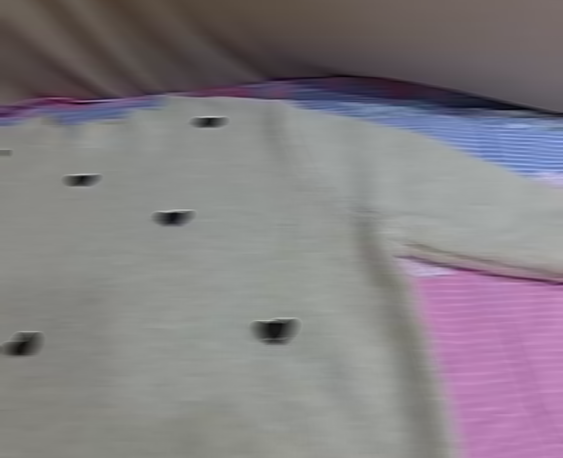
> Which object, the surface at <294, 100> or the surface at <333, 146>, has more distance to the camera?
The surface at <294, 100>
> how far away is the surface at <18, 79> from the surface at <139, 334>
481 millimetres
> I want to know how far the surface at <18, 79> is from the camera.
587 millimetres
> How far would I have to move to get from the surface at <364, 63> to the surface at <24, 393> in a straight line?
514 millimetres
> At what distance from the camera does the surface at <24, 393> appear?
237 millimetres
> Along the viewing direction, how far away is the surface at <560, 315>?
289 millimetres
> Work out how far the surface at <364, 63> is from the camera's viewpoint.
606 millimetres
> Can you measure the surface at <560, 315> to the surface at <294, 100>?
411 millimetres
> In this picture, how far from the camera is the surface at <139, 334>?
265 millimetres
